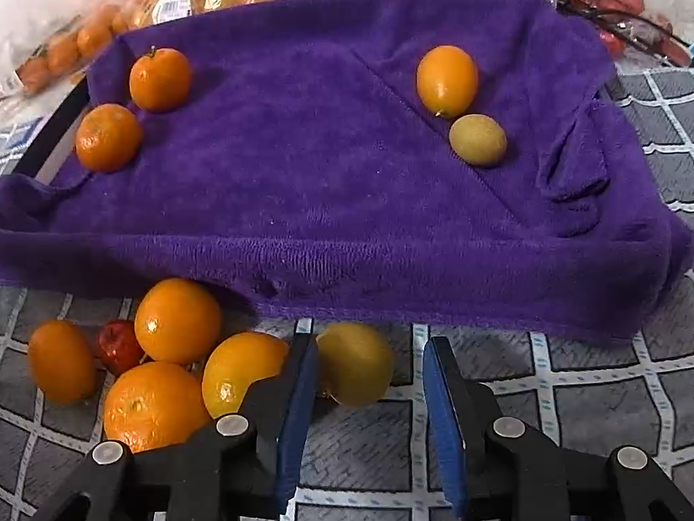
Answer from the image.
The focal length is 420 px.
**The left gripper takes the small yellowish round fruit located at (479, 140) and the right gripper takes the purple towel-lined tray located at (302, 183), both held across their width. Which gripper is closed further, right arm or left arm?
A. right arm
B. left arm**
B

**Could a hand that only just wraps around the purple towel-lined tray located at (302, 183) manage to wrap around the small yellowish round fruit located at (479, 140)?
A. no
B. yes**
B

